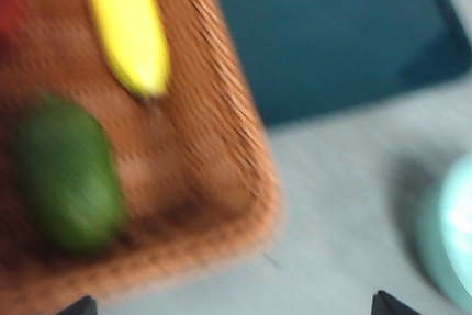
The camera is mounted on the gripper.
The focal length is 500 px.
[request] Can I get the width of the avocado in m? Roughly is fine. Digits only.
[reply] 0.05
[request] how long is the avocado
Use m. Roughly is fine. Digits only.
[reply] 0.09
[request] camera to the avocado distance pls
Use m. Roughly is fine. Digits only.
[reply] 0.25
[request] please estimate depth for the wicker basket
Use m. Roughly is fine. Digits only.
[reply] 0.30
